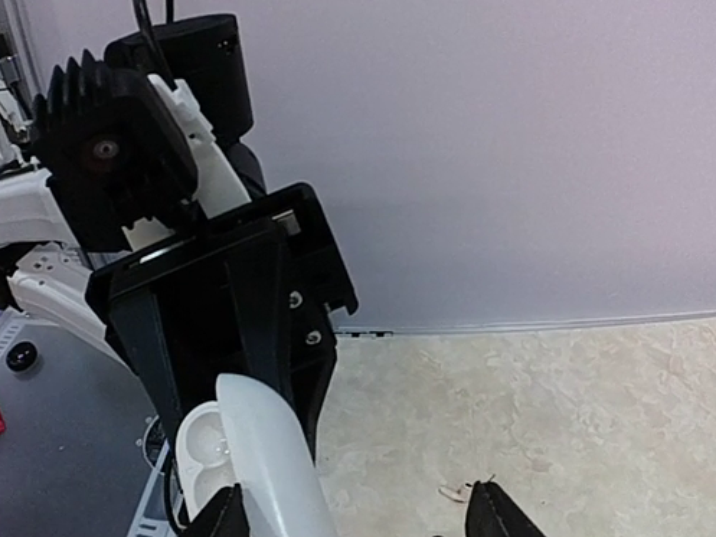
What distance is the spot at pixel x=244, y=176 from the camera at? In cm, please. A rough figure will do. 23 cm.
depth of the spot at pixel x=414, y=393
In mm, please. 491 mm.
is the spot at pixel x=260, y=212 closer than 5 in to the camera No.
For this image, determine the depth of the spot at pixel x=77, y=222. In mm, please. 139 mm.
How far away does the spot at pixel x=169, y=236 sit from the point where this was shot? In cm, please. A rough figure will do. 18 cm.
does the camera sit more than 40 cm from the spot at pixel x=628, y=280 Yes.
